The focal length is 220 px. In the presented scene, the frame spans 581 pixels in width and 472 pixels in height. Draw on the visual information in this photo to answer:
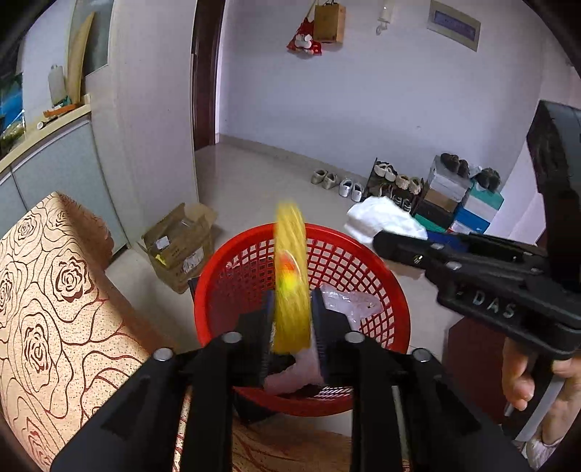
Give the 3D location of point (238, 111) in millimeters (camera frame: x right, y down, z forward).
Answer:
(-470, -1184, 1757)

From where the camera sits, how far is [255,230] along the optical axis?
24.2 cm

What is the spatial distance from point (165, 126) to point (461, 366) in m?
1.451

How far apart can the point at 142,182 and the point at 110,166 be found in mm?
167

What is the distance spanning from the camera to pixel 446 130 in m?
1.120

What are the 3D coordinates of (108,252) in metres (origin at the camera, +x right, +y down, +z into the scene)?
(-0.476, 0.028, 0.442)

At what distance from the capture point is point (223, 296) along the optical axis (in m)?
0.213

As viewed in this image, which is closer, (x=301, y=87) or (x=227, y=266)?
(x=227, y=266)

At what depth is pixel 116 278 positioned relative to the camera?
830 mm

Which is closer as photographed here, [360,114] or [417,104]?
[417,104]

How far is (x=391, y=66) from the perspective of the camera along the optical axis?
1033 mm

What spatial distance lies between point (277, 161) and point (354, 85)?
0.899 m

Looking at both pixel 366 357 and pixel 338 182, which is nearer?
pixel 366 357

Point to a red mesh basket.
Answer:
(363, 254)

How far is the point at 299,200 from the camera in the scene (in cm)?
144.9

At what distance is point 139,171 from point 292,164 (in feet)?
4.526

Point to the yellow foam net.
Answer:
[290,261]

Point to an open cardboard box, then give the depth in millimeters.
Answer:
(178, 243), 777 millimeters

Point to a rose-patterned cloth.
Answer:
(54,290)

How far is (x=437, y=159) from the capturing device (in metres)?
1.232

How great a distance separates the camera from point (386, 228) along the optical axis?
0.140 meters
